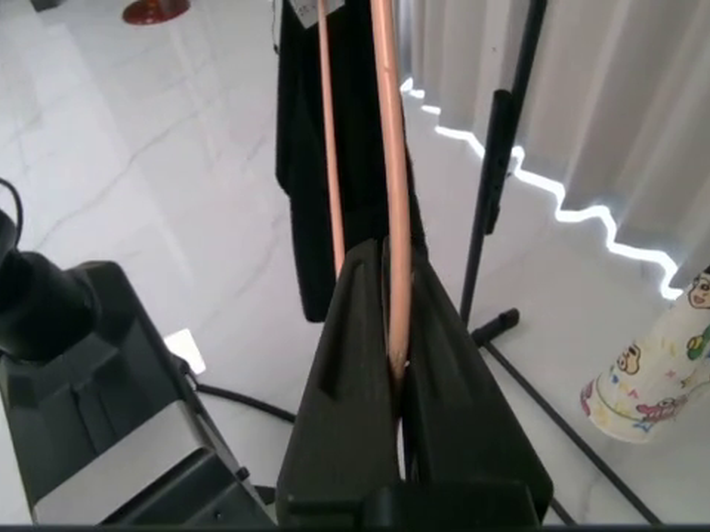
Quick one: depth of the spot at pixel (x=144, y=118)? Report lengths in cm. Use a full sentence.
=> Looking through the camera, the spot at pixel (x=144, y=118) is about 197.9 cm away.
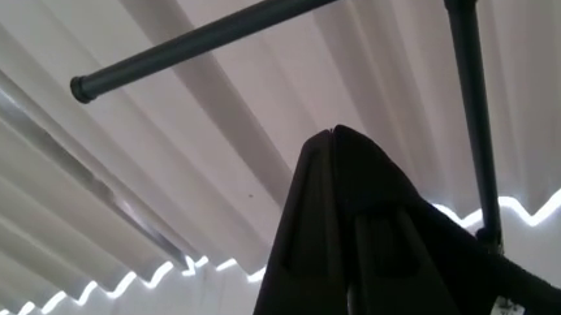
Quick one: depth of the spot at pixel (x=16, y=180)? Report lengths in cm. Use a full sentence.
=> Looking through the camera, the spot at pixel (x=16, y=180) is about 120.3 cm away.
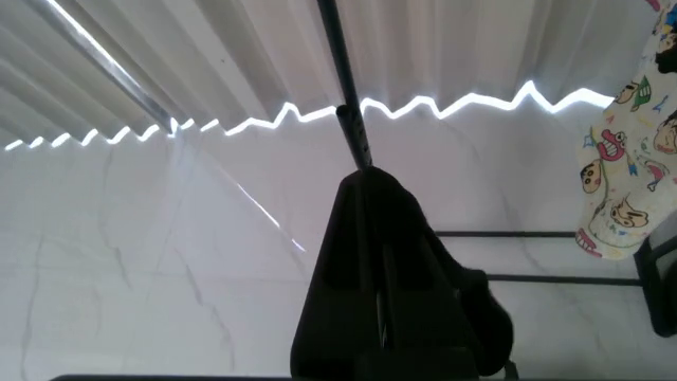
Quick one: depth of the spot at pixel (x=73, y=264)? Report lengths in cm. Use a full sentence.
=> Looking through the camera, the spot at pixel (x=73, y=264) is about 141.2 cm away.
